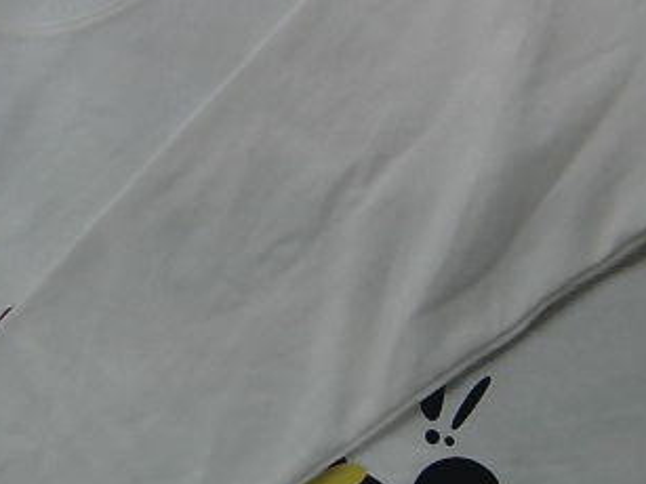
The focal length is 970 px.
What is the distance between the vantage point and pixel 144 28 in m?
0.417

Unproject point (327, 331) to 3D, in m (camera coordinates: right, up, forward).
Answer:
(0.001, -0.033, 0.366)

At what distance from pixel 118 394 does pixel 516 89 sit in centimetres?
19.7

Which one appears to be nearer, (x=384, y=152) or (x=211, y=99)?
(x=384, y=152)

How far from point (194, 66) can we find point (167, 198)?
0.189ft

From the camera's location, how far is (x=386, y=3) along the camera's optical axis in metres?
0.376

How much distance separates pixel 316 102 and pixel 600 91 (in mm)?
105

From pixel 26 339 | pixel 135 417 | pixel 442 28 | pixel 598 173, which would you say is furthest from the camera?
pixel 26 339

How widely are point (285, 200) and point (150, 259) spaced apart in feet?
0.210

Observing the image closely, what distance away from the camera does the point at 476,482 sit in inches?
13.46

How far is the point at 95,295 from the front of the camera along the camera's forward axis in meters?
0.408

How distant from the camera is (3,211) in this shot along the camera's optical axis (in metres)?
0.433

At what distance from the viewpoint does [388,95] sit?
14.63 inches

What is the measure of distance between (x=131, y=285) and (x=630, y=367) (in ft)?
0.634

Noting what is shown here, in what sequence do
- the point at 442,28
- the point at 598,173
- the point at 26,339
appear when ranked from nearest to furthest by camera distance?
1. the point at 598,173
2. the point at 442,28
3. the point at 26,339

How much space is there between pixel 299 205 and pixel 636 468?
0.147 m

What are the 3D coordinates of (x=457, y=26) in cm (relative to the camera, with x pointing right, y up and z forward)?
(5.0, 8.0, 36.5)

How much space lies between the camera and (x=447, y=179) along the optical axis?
1.174 ft

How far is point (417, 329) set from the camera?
0.353m

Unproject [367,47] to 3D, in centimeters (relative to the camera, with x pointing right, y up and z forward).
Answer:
(1.7, 7.5, 37.7)

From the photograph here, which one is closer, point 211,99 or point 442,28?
point 442,28

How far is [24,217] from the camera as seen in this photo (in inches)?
16.87

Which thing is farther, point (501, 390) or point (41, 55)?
point (41, 55)
